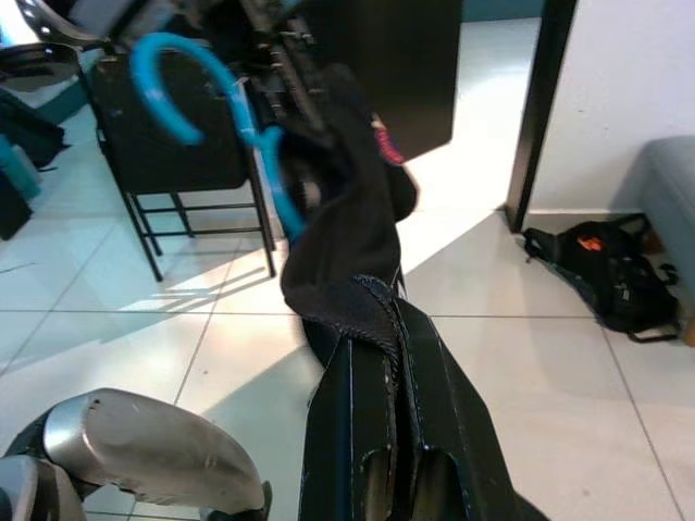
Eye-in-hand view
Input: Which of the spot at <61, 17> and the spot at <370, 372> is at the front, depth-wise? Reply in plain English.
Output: It looks like the spot at <370, 372> is nearer.
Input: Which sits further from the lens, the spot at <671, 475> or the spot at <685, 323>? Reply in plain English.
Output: The spot at <685, 323> sits farther back.
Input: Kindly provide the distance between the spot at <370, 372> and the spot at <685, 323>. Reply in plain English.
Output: Just about 1.237 metres.
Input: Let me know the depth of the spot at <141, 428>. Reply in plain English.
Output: Around 0.397 metres.
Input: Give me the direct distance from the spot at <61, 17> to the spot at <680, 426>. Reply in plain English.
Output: 1.196 metres or so.
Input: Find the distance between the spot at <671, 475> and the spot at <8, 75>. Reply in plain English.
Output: ~1.177 metres
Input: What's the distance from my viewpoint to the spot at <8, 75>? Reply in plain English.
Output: 0.314 metres, roughly.
